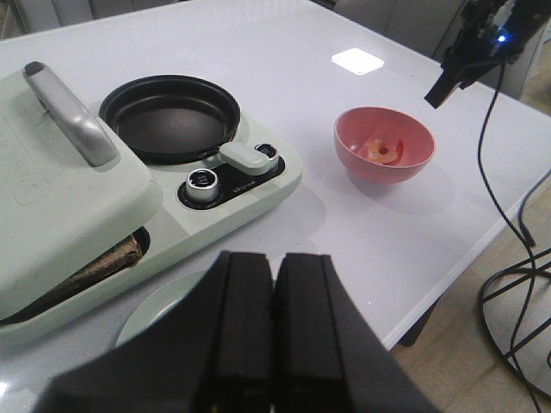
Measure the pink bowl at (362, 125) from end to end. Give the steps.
Real size: about 13.6 cm
Endpoints: (335, 145), (435, 145)
Size in pixels = 435 - 335 = 100 px
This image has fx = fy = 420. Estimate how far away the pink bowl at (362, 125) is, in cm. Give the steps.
Depth = focal length * real size / size in pixels = 420 * 13.6 / 100 = 57.1 cm
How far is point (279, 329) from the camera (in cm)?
8.7
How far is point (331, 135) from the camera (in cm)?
65.4
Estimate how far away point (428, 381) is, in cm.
122.0
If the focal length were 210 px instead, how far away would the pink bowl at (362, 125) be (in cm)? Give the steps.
Depth = focal length * real size / size in pixels = 210 * 13.6 / 100 = 28.6 cm
